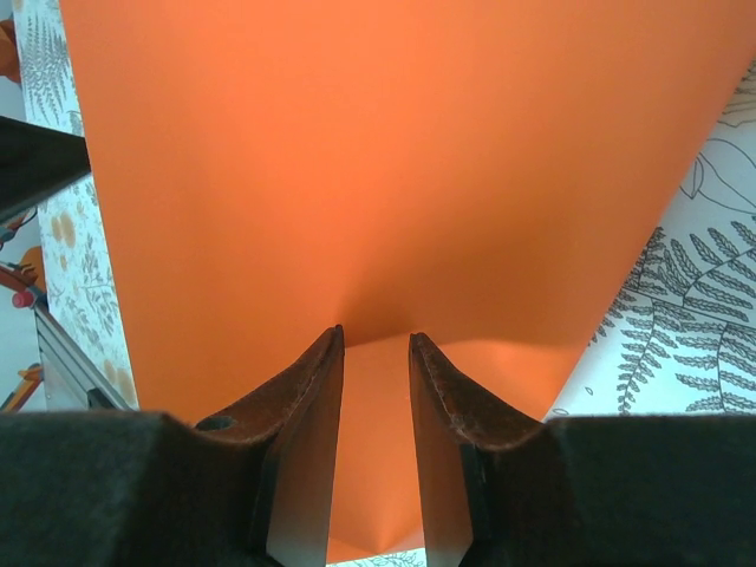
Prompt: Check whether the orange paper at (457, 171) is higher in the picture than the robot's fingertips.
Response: Yes.

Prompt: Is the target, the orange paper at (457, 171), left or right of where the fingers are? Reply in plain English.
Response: Right, I think.

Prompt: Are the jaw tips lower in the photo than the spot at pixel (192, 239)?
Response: Yes.

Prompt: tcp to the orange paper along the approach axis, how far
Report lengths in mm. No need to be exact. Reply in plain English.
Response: 37 millimetres or so.

